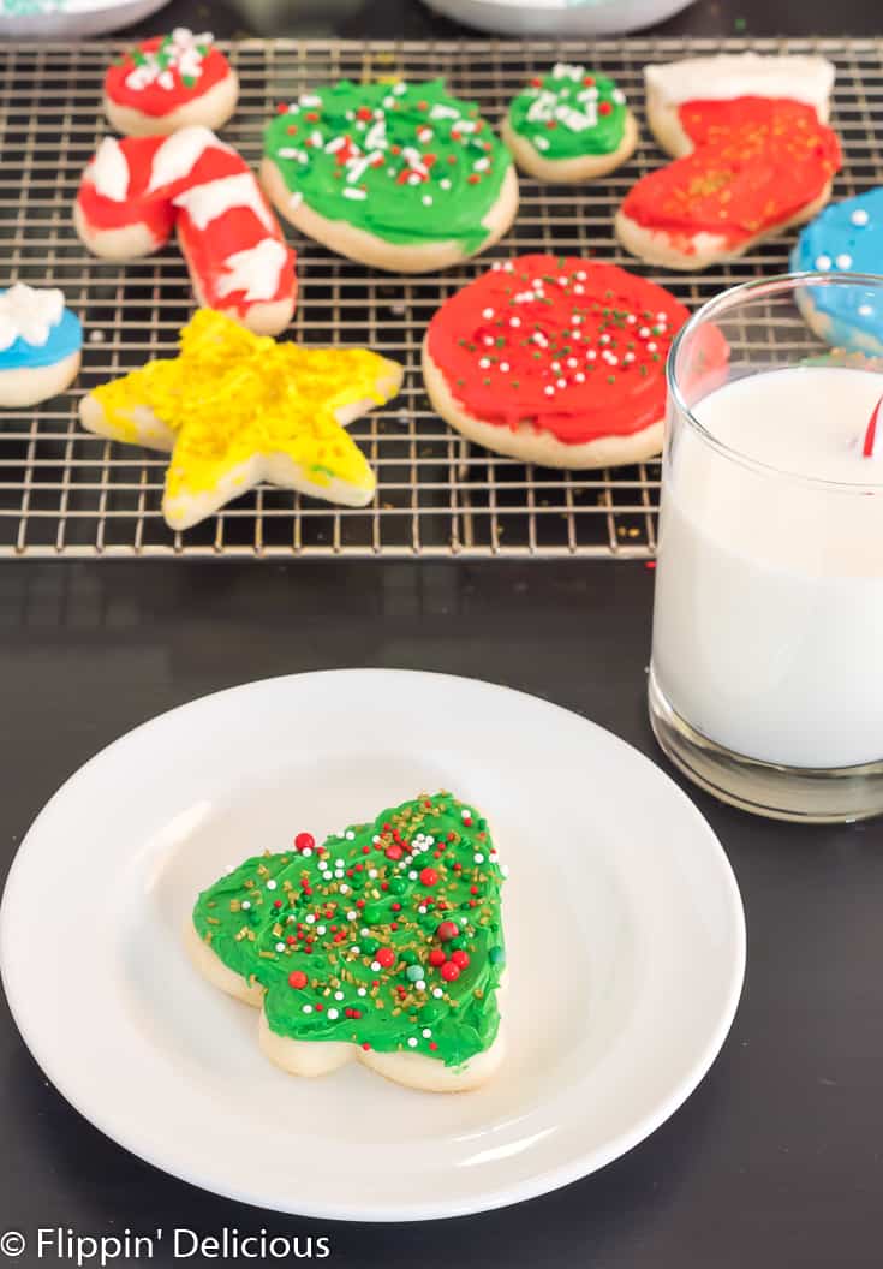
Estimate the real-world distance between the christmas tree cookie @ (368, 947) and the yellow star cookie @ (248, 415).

The actual distance between the christmas tree cookie @ (368, 947) and the yellow star cookie @ (248, 415) is close to 20.4 centimeters.

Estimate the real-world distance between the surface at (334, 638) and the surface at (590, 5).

The actual distance between the surface at (334, 638) and the surface at (590, 5) is close to 31.5 centimeters.

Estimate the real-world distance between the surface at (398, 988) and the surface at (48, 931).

The actual distance between the surface at (398, 988) and the surface at (48, 931) is close to 8.8 centimeters.

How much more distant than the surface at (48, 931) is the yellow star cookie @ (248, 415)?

With the surface at (48, 931) set to zero depth, the yellow star cookie @ (248, 415) sits at 13.5 centimeters.

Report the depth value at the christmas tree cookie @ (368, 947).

From the viewpoint of this photo, the christmas tree cookie @ (368, 947) is 57.3 centimeters away.

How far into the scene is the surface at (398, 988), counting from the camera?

The distance between the lens and the surface at (398, 988) is 56.6 centimeters.

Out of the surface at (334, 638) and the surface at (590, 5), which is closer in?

In the comparison between the surface at (334, 638) and the surface at (590, 5), the closer to the camera is the surface at (334, 638).

